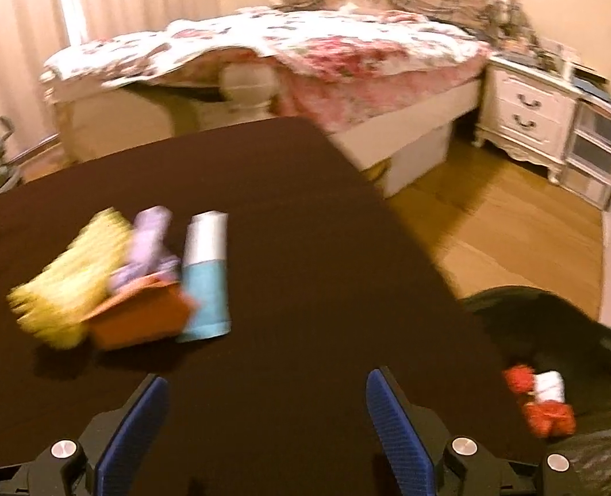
larger camera distance the dark brown table seen at (262, 258) or the orange box seen at (141, 319) = dark brown table
spatial distance the orange box seen at (141, 319) to the spot at (429, 260) (m) = 0.17
range to the white-and-teal tube seen at (207, 276) (m) = 0.19
